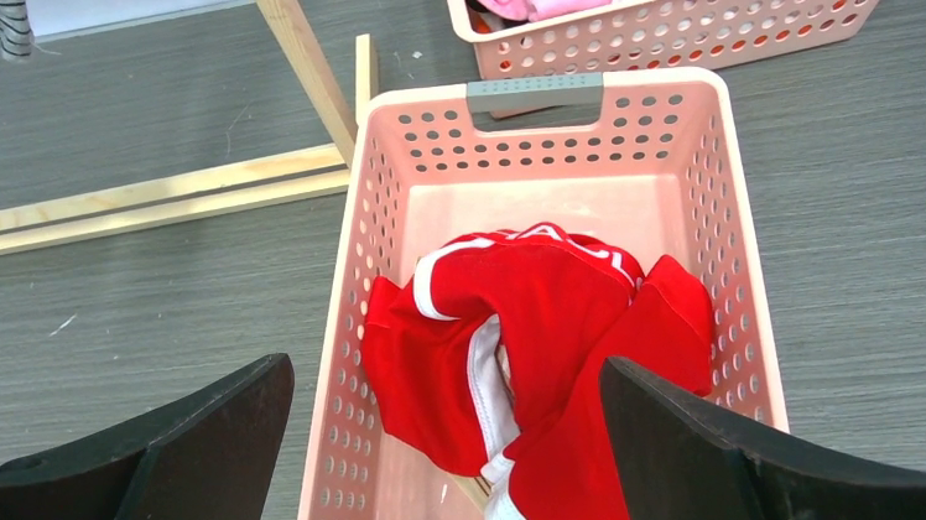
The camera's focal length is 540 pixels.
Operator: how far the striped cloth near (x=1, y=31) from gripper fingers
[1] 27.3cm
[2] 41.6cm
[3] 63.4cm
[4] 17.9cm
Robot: 1
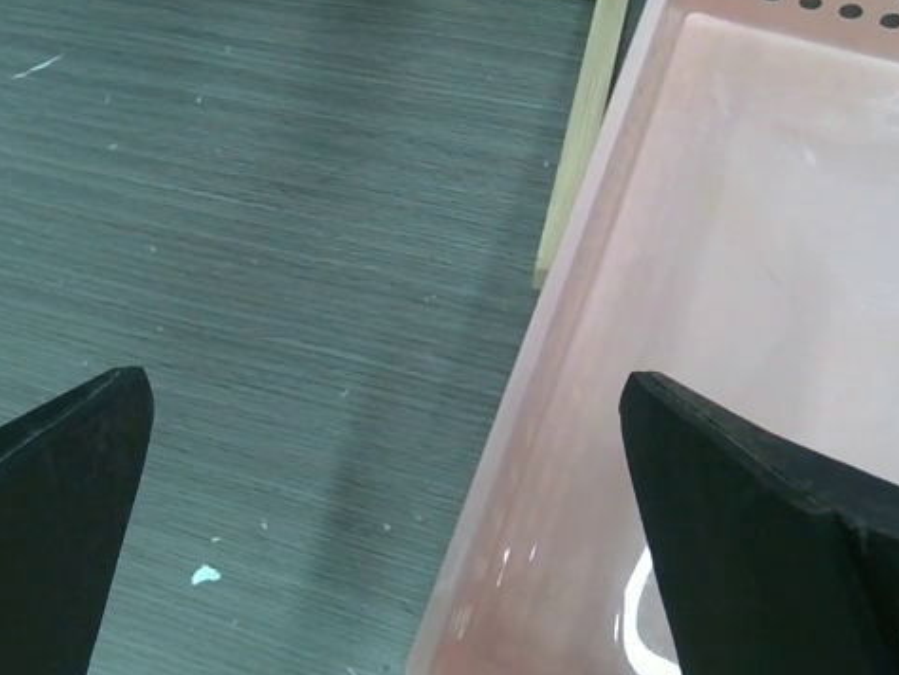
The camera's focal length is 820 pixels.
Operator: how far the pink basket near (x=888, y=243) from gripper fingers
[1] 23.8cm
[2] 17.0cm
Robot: 1
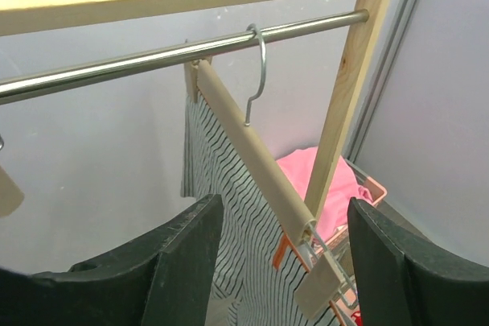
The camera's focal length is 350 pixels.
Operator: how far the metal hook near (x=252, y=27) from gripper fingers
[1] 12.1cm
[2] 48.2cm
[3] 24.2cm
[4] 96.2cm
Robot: 1
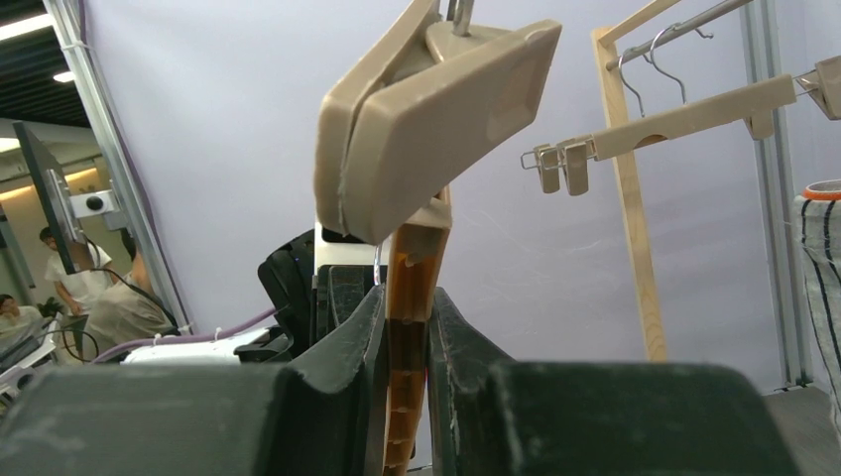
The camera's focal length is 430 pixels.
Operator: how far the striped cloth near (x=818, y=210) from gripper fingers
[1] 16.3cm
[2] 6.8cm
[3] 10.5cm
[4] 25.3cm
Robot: 1
